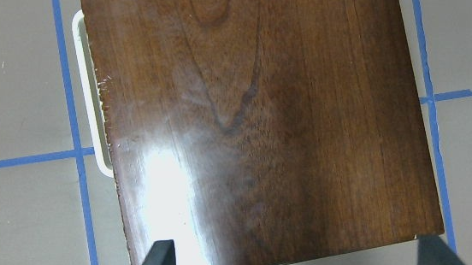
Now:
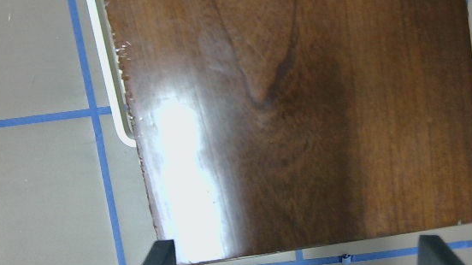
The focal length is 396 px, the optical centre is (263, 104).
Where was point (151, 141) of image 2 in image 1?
[127, 166]
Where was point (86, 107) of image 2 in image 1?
[71, 148]
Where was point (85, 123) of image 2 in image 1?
[69, 164]
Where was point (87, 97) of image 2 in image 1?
[73, 138]
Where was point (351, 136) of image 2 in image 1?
[311, 157]
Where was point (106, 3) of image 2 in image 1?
[90, 43]
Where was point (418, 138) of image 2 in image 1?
[372, 157]
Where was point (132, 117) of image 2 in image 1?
[110, 144]
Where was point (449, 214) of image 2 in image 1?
[405, 229]
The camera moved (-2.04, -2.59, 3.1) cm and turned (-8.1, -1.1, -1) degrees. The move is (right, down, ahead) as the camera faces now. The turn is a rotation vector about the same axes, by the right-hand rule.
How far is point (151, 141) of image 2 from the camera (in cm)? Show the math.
Match in image 1: (127, 166)
Lens distortion: small
Corrected for the turn = (127, 166) rotated by (8.1, 1.1, 1) degrees = (136, 107)
Disparity in y = 107 − 141 = -34 px
Pixels from centre = 107 − 104 = 3 px
Depth = (focal length × move down − pixels from centre × move ahead) ÷ disparity = (396 × (-2.59) − 3 × 3.1) ÷ (-34) = (-1025.64 − 9.3) ÷ (-34) = -1034.94 ÷ (-34) = 30.4 cm
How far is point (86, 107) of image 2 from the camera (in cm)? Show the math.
Match in image 1: (71, 148)
Lens distortion: small
Corrected for the turn = (71, 148) rotated by (8.1, 1.1, 1) degrees = (81, 88)
Disparity in y = 88 − 107 = -19 px
Pixels from centre = 88 − 104 = -16 px
Depth = (focal length × move down − pixels from centre × move ahead) ÷ disparity = (396 × (-2.59) − (-16) × 3.1) ÷ (-19) = (-1025.64 − (-49.6)) ÷ (-19) = -976.04 ÷ (-19) = 51.4 cm
